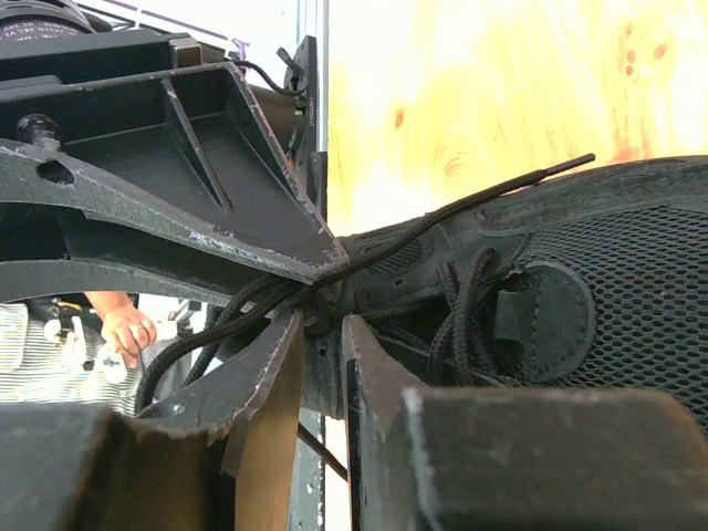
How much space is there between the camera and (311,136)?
46.2cm

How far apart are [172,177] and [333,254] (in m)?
0.055

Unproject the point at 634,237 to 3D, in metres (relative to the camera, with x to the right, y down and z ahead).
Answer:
(0.063, -0.006, 0.108)

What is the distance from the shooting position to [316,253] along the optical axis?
0.137 meters

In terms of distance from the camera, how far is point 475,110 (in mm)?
260

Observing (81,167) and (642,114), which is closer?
(81,167)

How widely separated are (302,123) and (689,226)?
407 millimetres

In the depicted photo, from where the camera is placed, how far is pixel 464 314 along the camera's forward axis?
12.5 cm

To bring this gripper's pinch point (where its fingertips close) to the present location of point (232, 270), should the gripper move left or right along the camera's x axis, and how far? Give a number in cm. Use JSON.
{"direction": "left", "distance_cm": 2.9}

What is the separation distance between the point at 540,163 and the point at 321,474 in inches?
11.02

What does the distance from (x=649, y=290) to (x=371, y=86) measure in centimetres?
31.5

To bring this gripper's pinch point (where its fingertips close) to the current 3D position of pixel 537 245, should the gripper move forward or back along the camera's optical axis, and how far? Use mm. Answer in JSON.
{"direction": "back", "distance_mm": 25}

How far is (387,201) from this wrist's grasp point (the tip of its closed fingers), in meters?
0.195

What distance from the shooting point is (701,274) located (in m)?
0.095

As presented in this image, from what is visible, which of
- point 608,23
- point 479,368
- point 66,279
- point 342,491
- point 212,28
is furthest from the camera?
point 212,28

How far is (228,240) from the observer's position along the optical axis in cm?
13.3

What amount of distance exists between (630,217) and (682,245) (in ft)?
0.045

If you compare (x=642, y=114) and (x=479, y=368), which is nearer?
(x=479, y=368)

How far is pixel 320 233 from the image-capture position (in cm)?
14.1

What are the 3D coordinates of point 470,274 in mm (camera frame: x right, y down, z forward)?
(31, 2, 128)

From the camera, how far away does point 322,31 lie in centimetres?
48.9

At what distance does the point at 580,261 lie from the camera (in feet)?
0.373

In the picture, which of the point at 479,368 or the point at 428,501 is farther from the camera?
the point at 479,368

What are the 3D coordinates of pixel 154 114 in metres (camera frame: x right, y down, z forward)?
(-0.064, -0.049, 0.150)

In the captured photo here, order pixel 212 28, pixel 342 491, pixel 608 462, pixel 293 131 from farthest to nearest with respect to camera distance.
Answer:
pixel 212 28
pixel 293 131
pixel 342 491
pixel 608 462

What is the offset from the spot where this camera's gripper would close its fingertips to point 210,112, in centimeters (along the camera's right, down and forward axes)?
(-3.9, -7.0, 1.2)

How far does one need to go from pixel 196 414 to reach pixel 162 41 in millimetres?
134
